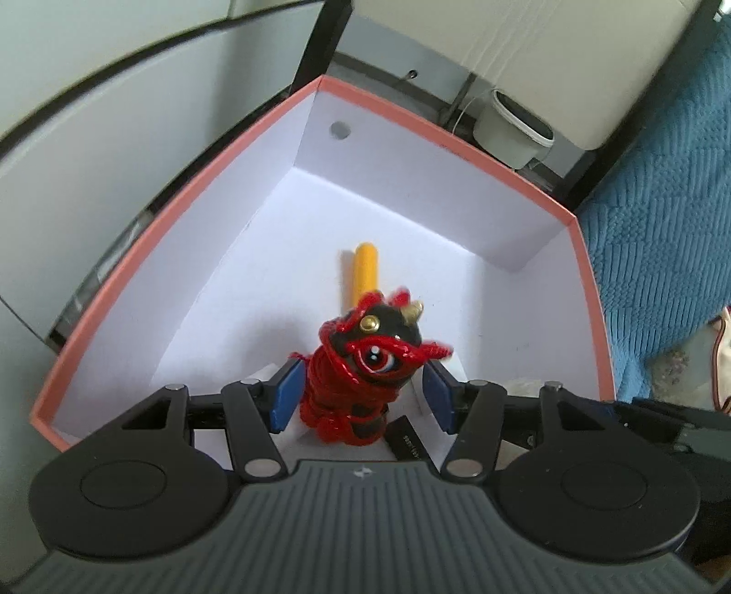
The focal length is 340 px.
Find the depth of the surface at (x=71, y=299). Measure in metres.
That's 0.267 m.

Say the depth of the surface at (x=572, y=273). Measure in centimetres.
31.7 cm, roughly.

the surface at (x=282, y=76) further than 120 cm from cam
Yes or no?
no

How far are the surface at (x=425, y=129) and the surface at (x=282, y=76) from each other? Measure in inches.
About 14.2 in.

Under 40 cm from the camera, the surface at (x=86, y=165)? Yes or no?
yes

